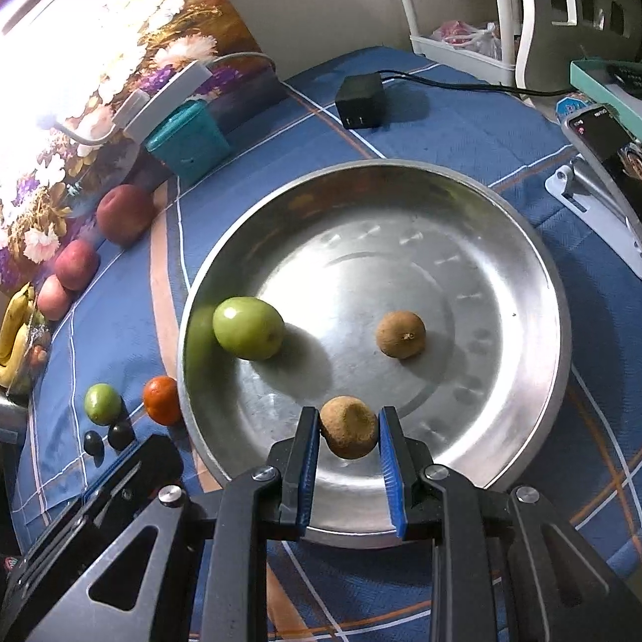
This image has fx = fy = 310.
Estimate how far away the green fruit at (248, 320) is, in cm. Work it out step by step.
True size ≈ 3.7 cm
Edges: (248, 297), (248, 360)
Size in pixels = 360 - 297 = 63 px
Depth = focal length · true size / size in pixels = 310 · 3.7 / 63 = 18.2 cm
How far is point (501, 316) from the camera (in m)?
0.160
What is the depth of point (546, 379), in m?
0.121
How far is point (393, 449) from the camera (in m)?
0.095
